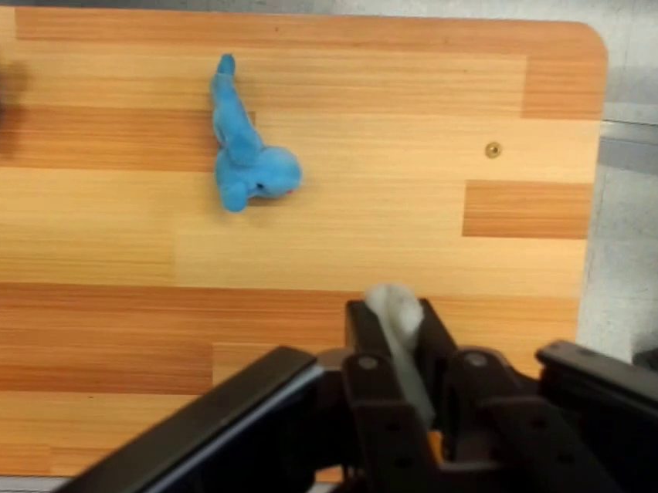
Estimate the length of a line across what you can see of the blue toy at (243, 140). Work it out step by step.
Real size ≈ 6.3 cm
Edges: (216, 69), (265, 197)
Size in the image = sqrt((265 - 216)^2 + (197 - 69)^2) = 137 px
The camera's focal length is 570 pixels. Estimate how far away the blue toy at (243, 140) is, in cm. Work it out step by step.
Distance from the camera = focal length * real size / size in the image = 570 * 6.3 / 137 = 26.2 cm
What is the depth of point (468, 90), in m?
0.294
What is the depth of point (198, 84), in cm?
29.3
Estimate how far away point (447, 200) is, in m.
0.305
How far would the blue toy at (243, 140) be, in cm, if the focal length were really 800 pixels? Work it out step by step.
Distance from the camera = focal length * real size / size in the image = 800 * 6.3 / 137 = 36.8 cm
